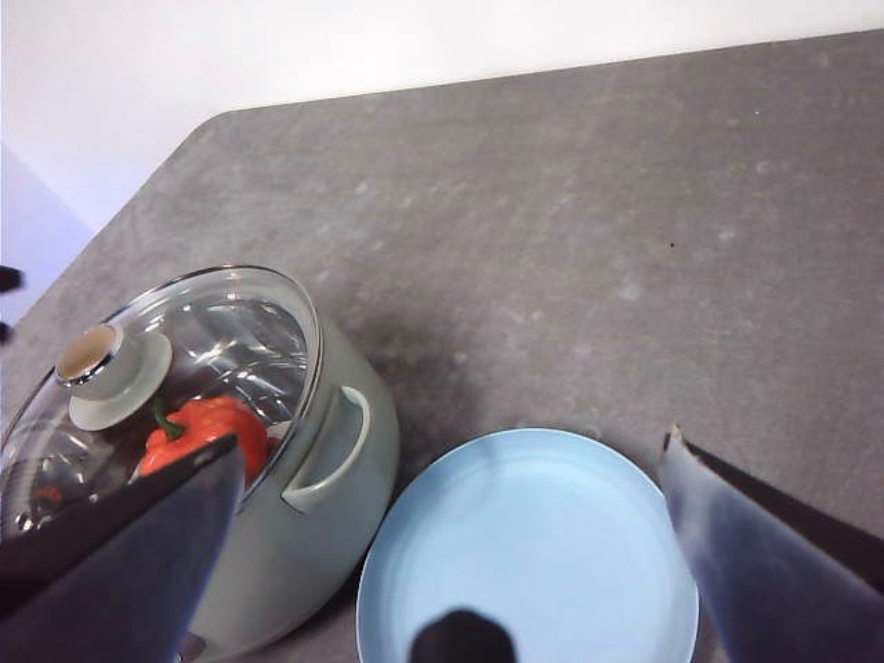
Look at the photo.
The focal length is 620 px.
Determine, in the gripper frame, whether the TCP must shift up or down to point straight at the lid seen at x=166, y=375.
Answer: down
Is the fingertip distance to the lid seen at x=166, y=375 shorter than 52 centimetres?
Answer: yes
